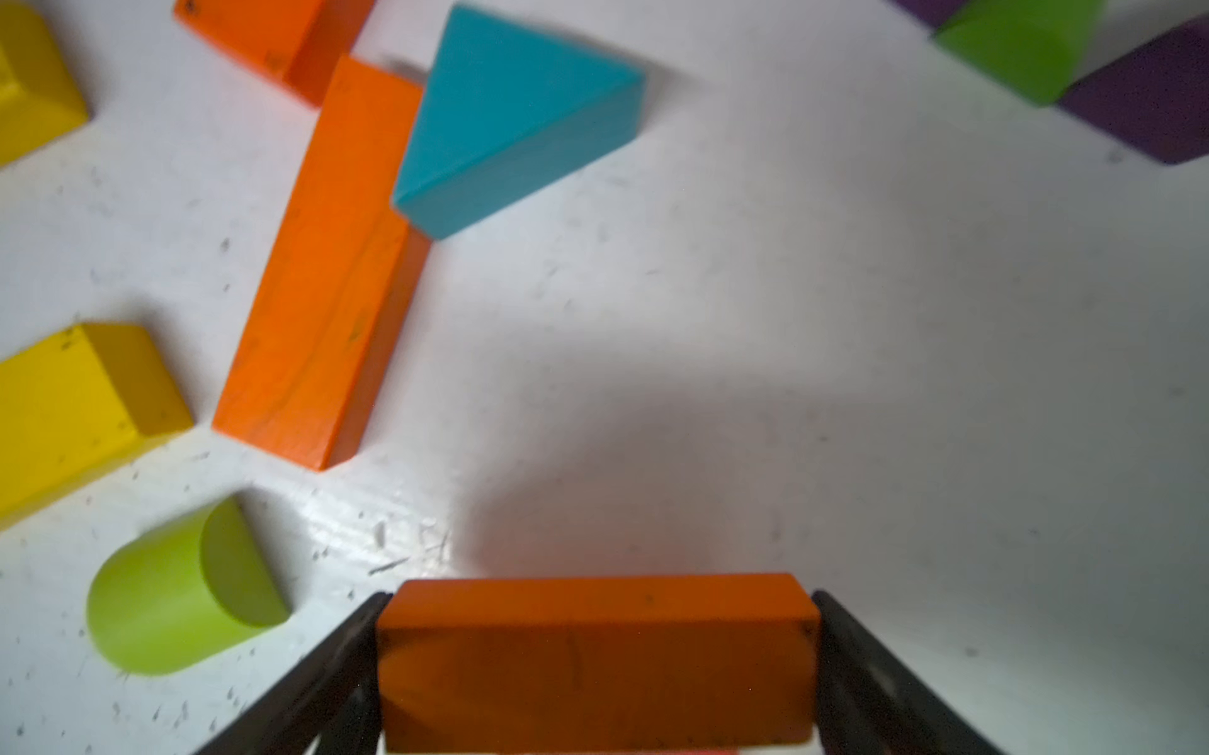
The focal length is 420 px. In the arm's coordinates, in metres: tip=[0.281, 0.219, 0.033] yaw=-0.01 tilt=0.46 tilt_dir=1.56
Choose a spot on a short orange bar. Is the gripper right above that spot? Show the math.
Short orange bar: pixel (287, 38)
Going straight down, the gripper lands at: (603, 616)
Gap right in the picture ≈ -0.075 m
Gap up in the picture ≈ 0.123 m
Picture right, in the arm's axes = (cos(yaw), sin(yaw)) = (cos(-0.01), sin(-0.01)) = (1.000, -0.010)
Picture up, in the arm's axes = (-sin(yaw), cos(yaw)) = (0.010, 1.000)
Move = gap right × picture right + gap up × picture up = -0.075 × (1.000, -0.010) + 0.123 × (0.010, 1.000) = (-0.074, 0.124) m
New position = tip + move = (0.281, 0.219) + (-0.074, 0.124) = (0.207, 0.343) m
Distance to move = √((-0.074)² + 0.124²) = 0.144 m
Lined up (within 0.02 m)? 0.144 ≥ 0.02, so no
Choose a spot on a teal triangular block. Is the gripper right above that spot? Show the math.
Teal triangular block: pixel (531, 103)
Going straight down, the gripper lands at: (603, 616)
Gap right in the picture ≈ -0.016 m
Gap up in the picture ≈ 0.102 m
Picture right, in the arm's axes = (cos(yaw), sin(yaw)) = (cos(-0.01), sin(-0.01)) = (1.000, -0.010)
Picture up, in the arm's axes = (-sin(yaw), cos(yaw)) = (0.010, 1.000)
Move = gap right × picture right + gap up × picture up = -0.016 × (1.000, -0.010) + 0.102 × (0.010, 1.000) = (-0.015, 0.102) m
New position = tip + move = (0.281, 0.219) + (-0.015, 0.102) = (0.266, 0.321) m
Distance to move = √((-0.015)² + 0.102²) = 0.103 m
Lined up (within 0.02 m)? 0.103 ≥ 0.02, so no
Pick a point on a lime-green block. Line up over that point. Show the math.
Lime-green block: pixel (182, 596)
Going straight down, the gripper lands at: (603, 616)
Gap right in the picture ≈ -0.099 m
Gap up in the picture ≈ 0.002 m
Picture right, in the arm's axes = (cos(yaw), sin(yaw)) = (cos(-0.01), sin(-0.01)) = (1.000, -0.010)
Picture up, in the arm's axes = (-sin(yaw), cos(yaw)) = (0.010, 1.000)
Move = gap right × picture right + gap up × picture up = -0.099 × (1.000, -0.010) + 0.002 × (0.010, 1.000) = (-0.099, 0.003) m
New position = tip + move = (0.281, 0.219) + (-0.099, 0.003) = (0.182, 0.222) m
Distance to move = √((-0.099)² + 0.003²) = 0.099 m
Lined up before moving (within 0.02 m)? 0.099 ≥ 0.02, so no
